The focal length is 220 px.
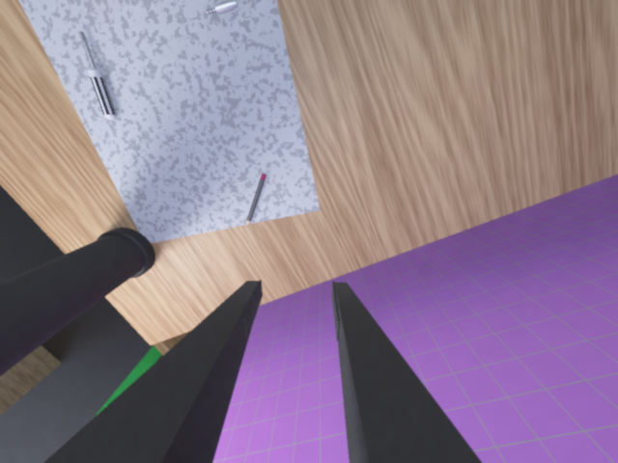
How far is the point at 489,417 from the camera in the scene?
239 millimetres

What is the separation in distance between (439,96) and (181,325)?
0.586 m

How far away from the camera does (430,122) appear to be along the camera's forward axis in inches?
11.80

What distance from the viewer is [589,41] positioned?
262mm

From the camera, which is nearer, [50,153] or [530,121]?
[530,121]

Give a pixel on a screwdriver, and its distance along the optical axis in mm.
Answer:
(98,83), 291 mm

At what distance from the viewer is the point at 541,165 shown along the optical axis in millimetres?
313

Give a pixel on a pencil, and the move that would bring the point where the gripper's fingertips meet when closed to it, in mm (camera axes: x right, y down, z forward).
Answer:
[256, 198], offset (-73, -86, 205)

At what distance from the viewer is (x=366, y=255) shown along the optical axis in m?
0.376

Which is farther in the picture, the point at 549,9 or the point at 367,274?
the point at 367,274

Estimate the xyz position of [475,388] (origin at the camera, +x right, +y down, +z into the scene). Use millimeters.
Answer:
(197, 186, 265)

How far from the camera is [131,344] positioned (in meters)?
1.681

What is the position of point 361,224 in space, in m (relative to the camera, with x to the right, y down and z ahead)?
(0.084, -0.012, 0.357)

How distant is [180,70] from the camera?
0.959 feet

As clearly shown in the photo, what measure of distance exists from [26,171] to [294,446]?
0.571 meters

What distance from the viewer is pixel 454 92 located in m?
0.286

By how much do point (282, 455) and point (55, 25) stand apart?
2.033 ft

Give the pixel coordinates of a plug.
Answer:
(223, 7)

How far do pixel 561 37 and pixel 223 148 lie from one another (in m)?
0.437

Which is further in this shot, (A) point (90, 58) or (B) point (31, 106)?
(B) point (31, 106)
